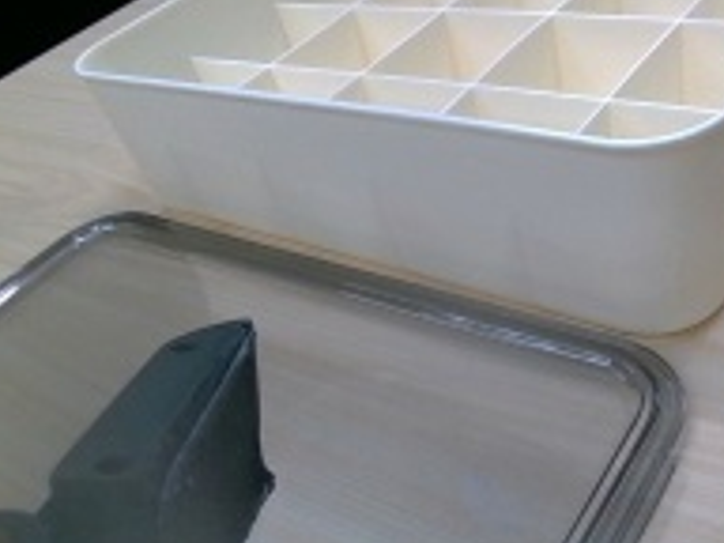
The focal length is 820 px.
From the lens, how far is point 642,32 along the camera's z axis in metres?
0.324

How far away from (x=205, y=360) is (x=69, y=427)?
236 mm

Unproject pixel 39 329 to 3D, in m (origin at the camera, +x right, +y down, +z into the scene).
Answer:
(-0.137, 0.026, 0.362)

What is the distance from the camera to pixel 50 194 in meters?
0.468

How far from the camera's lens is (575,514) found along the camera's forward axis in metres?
0.214

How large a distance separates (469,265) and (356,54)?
0.183 m

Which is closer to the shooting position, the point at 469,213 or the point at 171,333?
the point at 469,213

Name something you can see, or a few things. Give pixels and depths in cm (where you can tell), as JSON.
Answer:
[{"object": "compartment box", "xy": [522, 115]}, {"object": "tray", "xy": [661, 439], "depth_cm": 22.4}]

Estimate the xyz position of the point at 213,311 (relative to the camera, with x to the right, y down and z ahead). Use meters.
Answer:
(-0.059, 0.016, 0.336)

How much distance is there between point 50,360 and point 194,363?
275mm

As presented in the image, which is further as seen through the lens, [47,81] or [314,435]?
[47,81]

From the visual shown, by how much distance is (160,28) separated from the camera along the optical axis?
0.404m

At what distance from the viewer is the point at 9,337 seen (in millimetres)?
365

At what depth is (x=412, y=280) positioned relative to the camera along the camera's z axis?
1.016ft

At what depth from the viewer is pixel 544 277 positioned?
10.23 inches

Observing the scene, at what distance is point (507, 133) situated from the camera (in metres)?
0.226

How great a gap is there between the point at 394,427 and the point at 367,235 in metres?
0.080

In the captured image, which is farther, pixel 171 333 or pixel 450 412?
pixel 171 333
